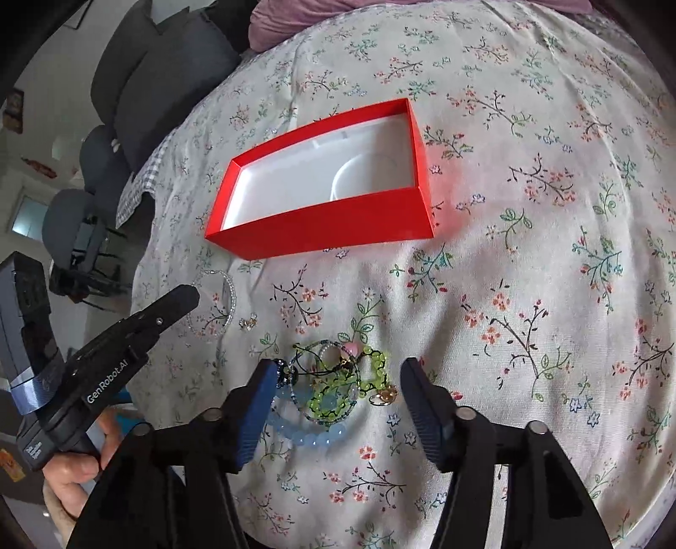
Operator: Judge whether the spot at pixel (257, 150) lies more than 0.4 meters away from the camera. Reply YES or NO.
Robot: NO
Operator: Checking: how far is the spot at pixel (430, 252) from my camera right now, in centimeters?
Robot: roughly 16.6 centimeters
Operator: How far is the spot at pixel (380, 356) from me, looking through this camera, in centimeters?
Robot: roughly 16.9 centimeters
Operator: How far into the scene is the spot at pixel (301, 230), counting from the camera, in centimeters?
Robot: roughly 17.8 centimeters
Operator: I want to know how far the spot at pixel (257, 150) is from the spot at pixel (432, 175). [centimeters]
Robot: roughly 16.0 centimeters
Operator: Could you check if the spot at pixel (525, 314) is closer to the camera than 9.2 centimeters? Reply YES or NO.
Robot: NO
